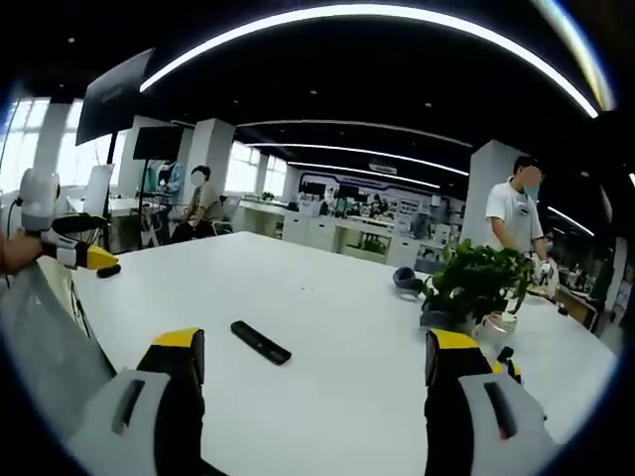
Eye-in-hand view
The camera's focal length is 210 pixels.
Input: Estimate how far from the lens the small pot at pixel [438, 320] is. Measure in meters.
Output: 0.451 meters
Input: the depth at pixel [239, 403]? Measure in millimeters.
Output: 227 millimeters
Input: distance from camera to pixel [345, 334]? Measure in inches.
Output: 18.3 inches
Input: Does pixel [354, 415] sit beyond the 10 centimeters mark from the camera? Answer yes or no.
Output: Yes
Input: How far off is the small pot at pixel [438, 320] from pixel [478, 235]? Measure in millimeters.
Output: 2588 millimeters
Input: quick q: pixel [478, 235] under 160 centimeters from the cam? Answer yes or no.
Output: No
